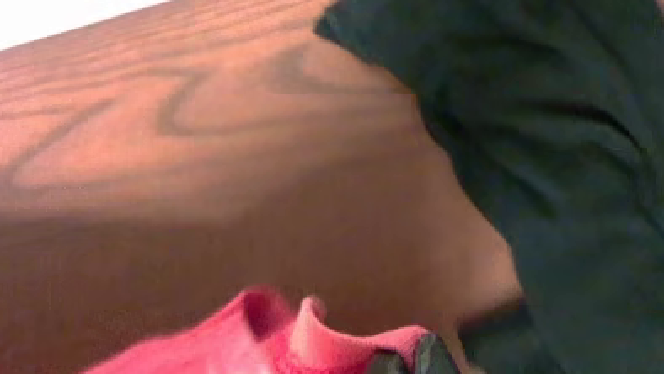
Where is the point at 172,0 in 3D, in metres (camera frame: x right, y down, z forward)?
(-0.116, -0.138, 0.421)

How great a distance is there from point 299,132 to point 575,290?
0.207 meters

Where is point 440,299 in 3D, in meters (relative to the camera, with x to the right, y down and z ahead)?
(0.070, 0.072, 0.344)

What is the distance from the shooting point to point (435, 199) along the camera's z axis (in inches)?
13.92

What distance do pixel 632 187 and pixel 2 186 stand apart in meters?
0.438

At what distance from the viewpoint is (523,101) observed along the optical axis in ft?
1.059

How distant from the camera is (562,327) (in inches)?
12.13

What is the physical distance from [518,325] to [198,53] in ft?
0.953

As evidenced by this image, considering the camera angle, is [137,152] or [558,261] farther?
[137,152]

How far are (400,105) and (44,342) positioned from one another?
0.297 m

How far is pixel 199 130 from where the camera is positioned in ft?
1.319

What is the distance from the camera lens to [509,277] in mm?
335

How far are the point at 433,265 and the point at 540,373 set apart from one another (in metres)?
0.091

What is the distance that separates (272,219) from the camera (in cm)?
38.0

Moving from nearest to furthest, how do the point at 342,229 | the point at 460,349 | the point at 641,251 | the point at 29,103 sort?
the point at 641,251, the point at 460,349, the point at 342,229, the point at 29,103

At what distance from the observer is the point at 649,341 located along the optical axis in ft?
0.951

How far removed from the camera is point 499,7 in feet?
1.088

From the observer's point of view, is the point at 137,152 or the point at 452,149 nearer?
the point at 452,149

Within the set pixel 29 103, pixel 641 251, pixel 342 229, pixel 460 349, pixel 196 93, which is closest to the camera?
pixel 641 251

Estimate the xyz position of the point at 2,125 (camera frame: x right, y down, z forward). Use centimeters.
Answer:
(-24.3, -4.6, 44.2)

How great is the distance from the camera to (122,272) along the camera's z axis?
40.2 centimetres

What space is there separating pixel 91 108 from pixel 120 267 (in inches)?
4.69

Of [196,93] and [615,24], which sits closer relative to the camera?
[615,24]
